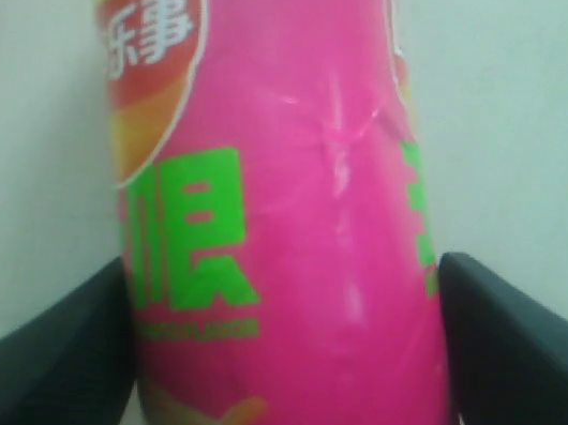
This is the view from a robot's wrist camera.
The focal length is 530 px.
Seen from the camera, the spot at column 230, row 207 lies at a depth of 3 in.
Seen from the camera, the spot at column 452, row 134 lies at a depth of 6 in.
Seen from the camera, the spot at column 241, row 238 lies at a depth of 3 in.
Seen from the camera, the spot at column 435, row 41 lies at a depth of 6 in.
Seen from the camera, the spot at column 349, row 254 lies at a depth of 3 in.
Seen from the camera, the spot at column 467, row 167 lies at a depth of 6 in.
